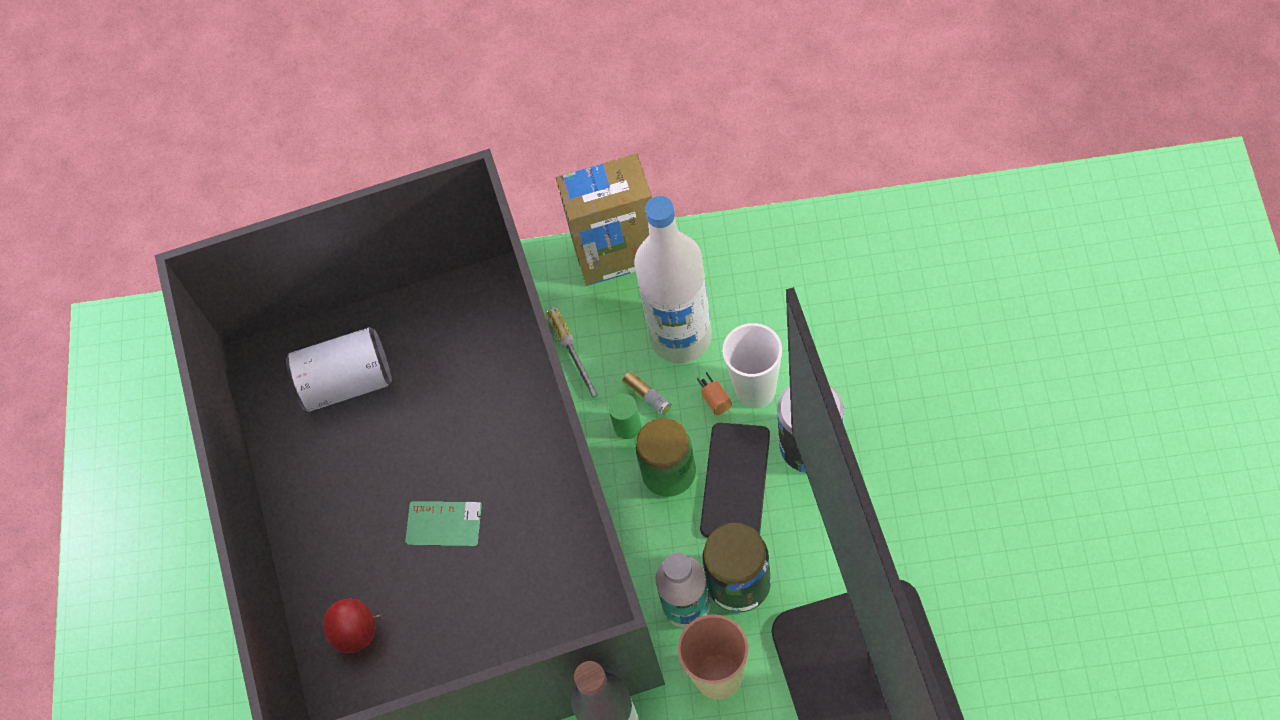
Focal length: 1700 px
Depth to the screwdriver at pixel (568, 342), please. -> 207 cm, roughly.
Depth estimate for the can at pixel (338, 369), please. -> The can at pixel (338, 369) sits about 202 cm away.
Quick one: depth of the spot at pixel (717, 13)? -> Depth: 310 cm.
